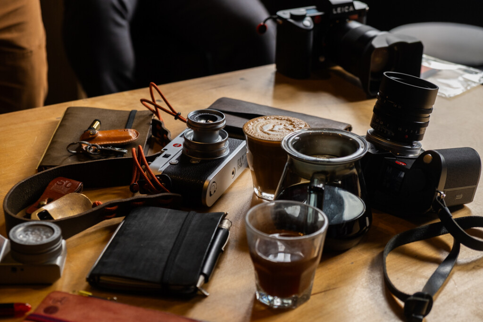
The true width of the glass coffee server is 102 millimetres.
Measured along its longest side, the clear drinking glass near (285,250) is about 97 millimetres.
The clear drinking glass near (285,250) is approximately 65 millimetres in width.
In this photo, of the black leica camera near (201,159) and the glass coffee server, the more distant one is the black leica camera.
